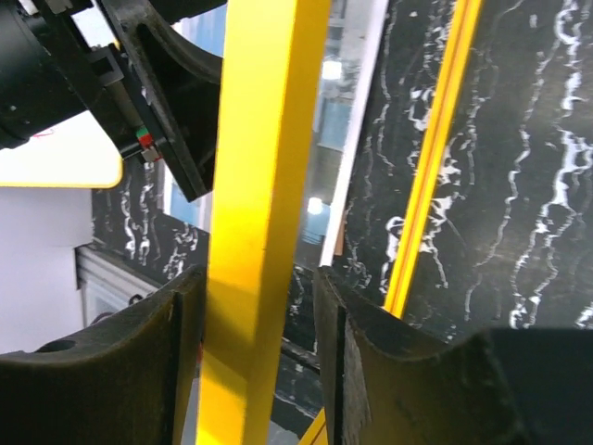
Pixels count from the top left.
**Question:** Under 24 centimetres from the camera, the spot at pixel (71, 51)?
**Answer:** Yes.

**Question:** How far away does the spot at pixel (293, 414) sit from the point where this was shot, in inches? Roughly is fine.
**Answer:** 23 inches, roughly.

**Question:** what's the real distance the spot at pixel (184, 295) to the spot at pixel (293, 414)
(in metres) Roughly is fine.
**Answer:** Just about 0.53 metres.

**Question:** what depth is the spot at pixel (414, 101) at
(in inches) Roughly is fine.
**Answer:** 16 inches, roughly.

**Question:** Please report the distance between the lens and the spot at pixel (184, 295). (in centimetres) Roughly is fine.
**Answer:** 11 centimetres or so.

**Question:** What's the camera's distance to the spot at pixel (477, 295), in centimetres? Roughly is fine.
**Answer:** Approximately 41 centimetres.

